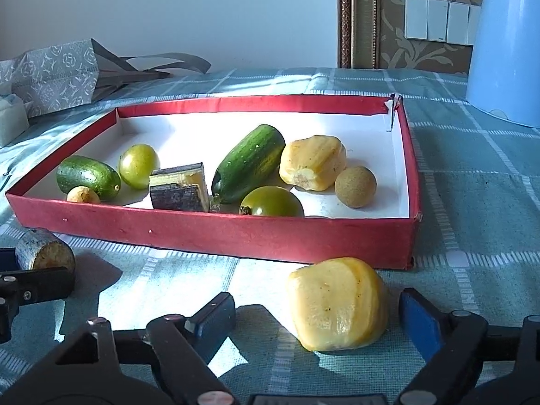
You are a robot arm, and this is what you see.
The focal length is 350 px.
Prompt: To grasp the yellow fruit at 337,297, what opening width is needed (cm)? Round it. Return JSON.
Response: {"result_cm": 4}

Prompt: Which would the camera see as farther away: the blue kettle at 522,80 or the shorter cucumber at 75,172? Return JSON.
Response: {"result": "blue kettle"}

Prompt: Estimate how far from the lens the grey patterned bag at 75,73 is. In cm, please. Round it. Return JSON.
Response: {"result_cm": 46}

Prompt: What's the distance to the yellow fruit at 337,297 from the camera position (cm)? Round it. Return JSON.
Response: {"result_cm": 14}

